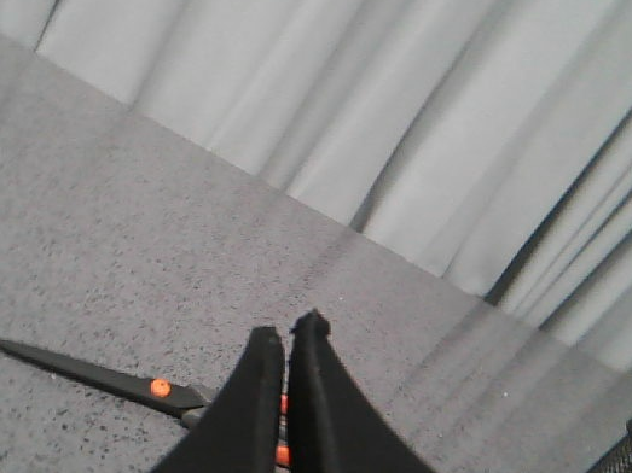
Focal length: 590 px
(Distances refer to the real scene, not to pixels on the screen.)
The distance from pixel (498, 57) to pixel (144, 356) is 51.4 cm.
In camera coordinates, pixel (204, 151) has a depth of 63.1 cm.
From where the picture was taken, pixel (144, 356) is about 31.9 cm away.
